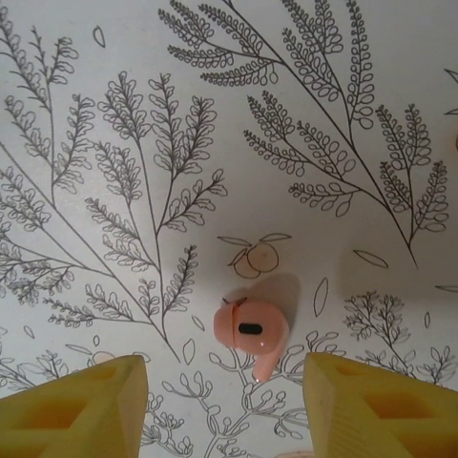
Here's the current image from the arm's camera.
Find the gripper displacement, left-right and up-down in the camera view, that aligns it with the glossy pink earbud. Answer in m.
Depth aside, aligning with the glossy pink earbud needs a move of 0.008 metres right and 0.005 metres up.
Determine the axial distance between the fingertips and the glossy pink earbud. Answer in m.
The gripper's remaining advance to be level with the glossy pink earbud is 0.011 metres.
